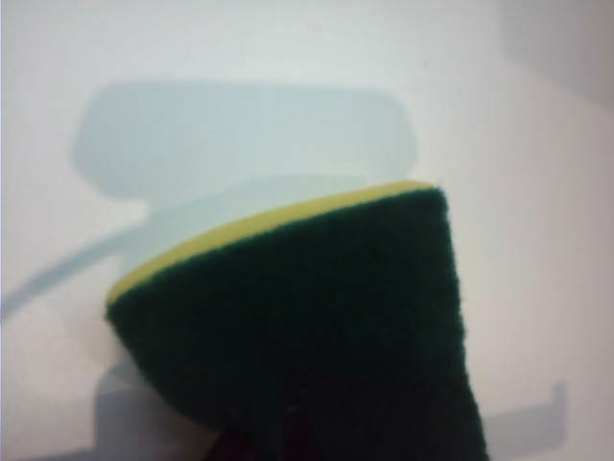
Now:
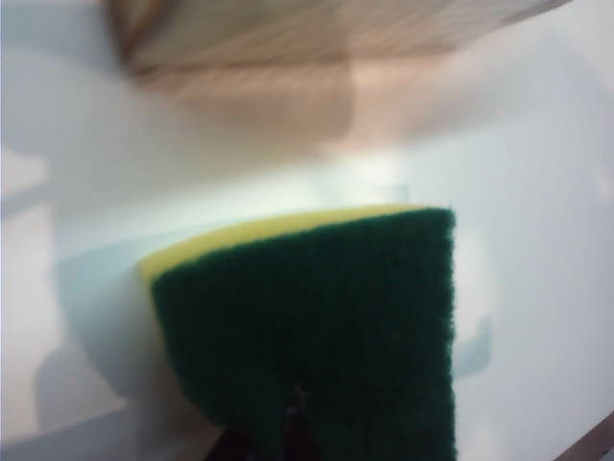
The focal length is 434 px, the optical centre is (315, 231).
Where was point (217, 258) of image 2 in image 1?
moved
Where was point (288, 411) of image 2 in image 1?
on the gripper
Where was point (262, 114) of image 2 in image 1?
out of view
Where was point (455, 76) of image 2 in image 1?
out of view
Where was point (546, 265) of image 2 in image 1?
out of view
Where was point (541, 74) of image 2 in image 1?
out of view
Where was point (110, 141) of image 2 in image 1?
out of view
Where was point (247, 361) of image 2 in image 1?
moved
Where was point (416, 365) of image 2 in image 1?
on the gripper
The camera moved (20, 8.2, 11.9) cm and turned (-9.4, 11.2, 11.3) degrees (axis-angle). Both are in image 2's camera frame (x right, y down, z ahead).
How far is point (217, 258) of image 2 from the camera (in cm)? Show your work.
Match in image 1: it moved, so can't triangulate
Depth ≈ 8.0 cm
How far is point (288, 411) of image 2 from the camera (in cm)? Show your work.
Match in image 1: it moves with the camera, so can't triangulate
Depth ≈ 8.8 cm
